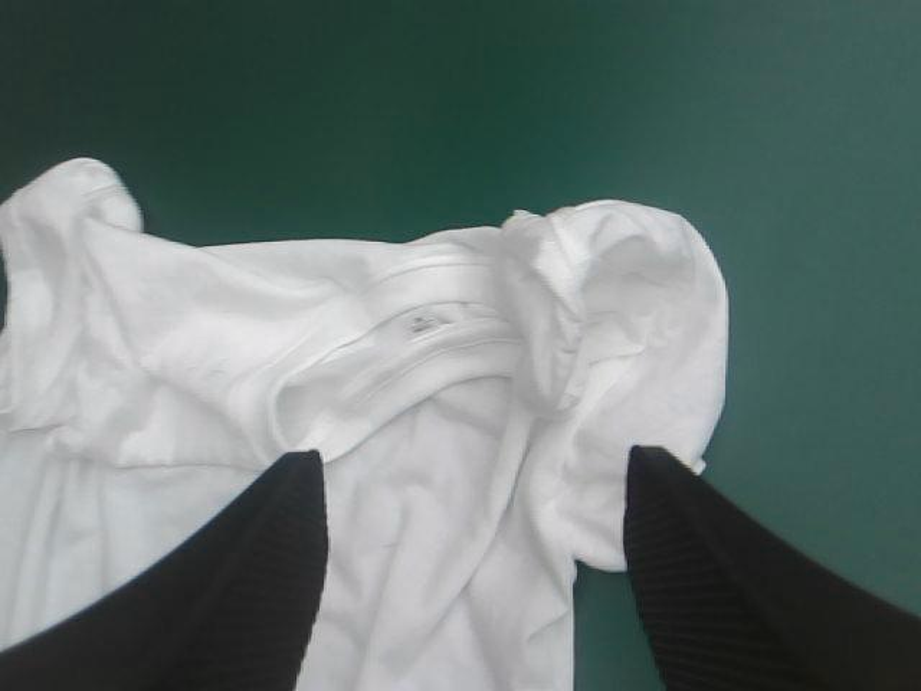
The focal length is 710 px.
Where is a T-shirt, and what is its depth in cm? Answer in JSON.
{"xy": [475, 375], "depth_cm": 34.5}
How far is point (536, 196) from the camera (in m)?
0.37
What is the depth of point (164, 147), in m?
0.44
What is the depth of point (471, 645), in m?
0.31
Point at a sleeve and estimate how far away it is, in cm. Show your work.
Position in the image: (615, 281)
Opposite edges: (523, 395), (725, 371)
Apparent size = sqrt((725 - 523)^2 + (395 - 371)^2) = 203 px
True size ≈ 9.1 cm
Distance from the camera = focal length * true size / apparent size = 710 * 9.1 / 203 = 31.8 cm
